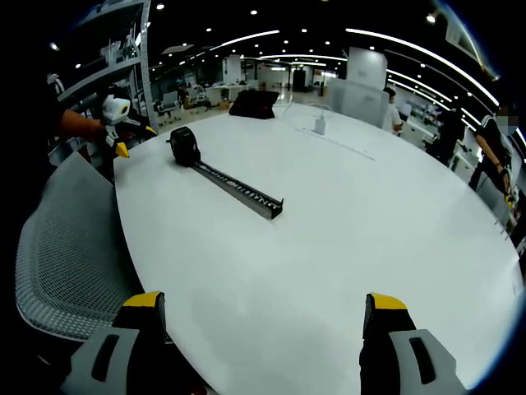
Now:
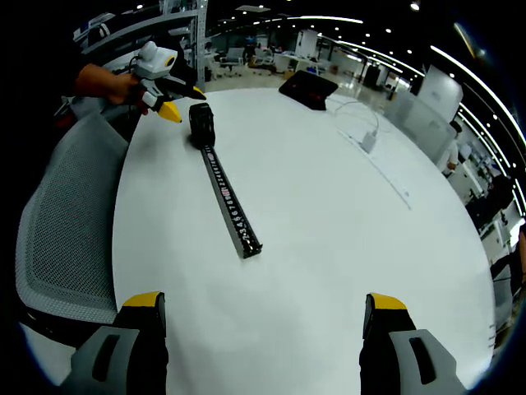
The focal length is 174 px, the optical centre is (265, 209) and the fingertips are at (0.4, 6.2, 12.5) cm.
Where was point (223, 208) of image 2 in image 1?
[236, 193]
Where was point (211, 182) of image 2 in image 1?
[215, 183]
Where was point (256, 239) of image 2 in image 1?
[275, 201]
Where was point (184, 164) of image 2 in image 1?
[181, 179]
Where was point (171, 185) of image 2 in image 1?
[174, 198]
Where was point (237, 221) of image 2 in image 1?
[253, 196]
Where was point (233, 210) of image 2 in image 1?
[245, 191]
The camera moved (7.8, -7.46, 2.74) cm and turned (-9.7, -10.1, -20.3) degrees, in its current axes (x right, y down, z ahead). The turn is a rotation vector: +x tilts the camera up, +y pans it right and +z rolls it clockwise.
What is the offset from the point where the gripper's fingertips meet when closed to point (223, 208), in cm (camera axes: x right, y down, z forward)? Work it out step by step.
Match in image 1: (236, 193)
Lens distortion: small
Without the rotation = (236, 193) rotated by (9.7, 10.1, 20.3) degrees = (279, 159)
Parallax in x = 279 - 223 = 56 px
Pixels from centre = 279 - 265 = 14 px
Depth = (focal length * move right - pixels from centre * move ahead) / parallax = (174 * 7.8 - 14 * 2.74) / 56 = (1357.2 - 38.36) / 56 = 1318.84 / 56 = 23.6 cm
Right of the camera = (x - centre x) * depth / focal length = (223 - 265) * 23.6 / 174 = -5.7 cm
Down from the camera = (y - centre y) * depth / focal length = (208 - 209) * 23.6 / 174 = -0.1 cm
From the fingertips = (right, down, depth) - fingertips = (-5.7, -0.1, 23.6) - (0.4, 6.2, 12.5) = (-6.1, -6.3, 11.1) cm
Between the fingers? no
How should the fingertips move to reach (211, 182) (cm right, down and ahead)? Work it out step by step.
Match in image 1: (215, 183)
Lens distortion: small
Without the rotation = (215, 183) rotated by (9.7, 10.1, 20.3) degrees = (262, 143)
Parallax in x = 262 - 211 = 51 px
Pixels from centre = 262 - 265 = -3 px
Depth = (focal length * move right - pixels from centre * move ahead) / parallax = (174 * 7.8 - (-3) * 2.74) / 51 = (1357.2 - (-8.22)) / 51 = 1365.42 / 51 = 26.8 cm
Right of the camera ≈ -8.6 cm
Down from the camera ≈ -4.3 cm
From the fingertips = (right, down, depth) - fingertips = (-8.6, -4.3, 26.8) - (0.4, 6.2, 12.5) = (-9.0, -10.5, 14.3) cm
Between the fingers? no
